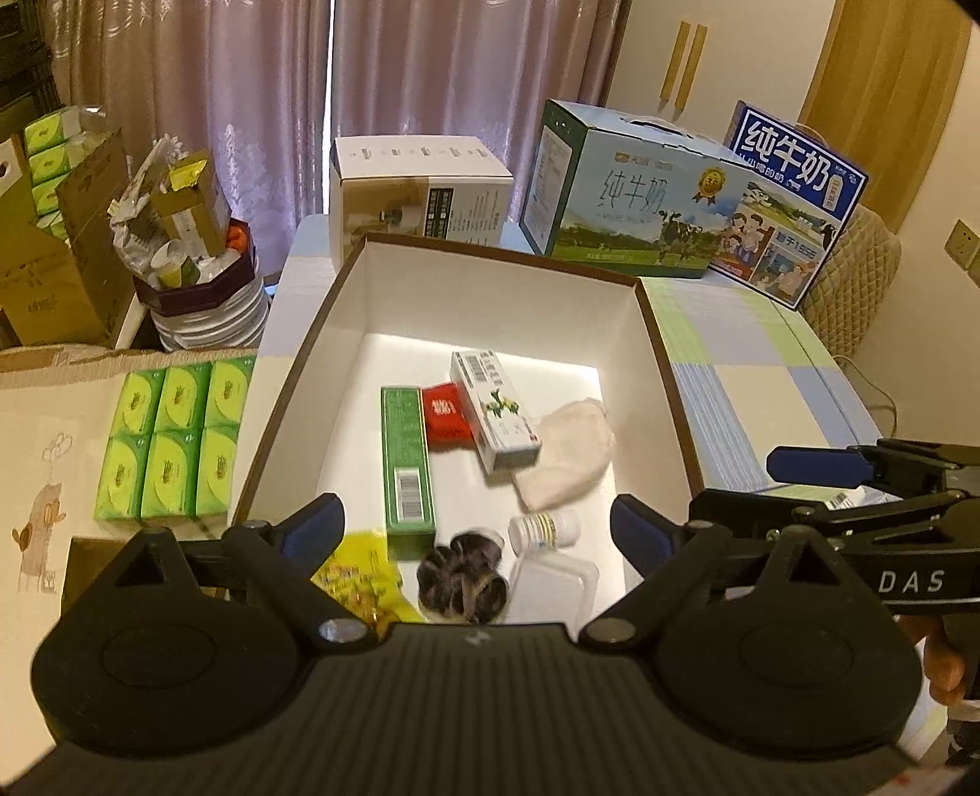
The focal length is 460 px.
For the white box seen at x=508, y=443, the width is 4cm.
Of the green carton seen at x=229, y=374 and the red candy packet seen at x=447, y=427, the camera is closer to the red candy packet.
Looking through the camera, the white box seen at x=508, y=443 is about 31cm away.
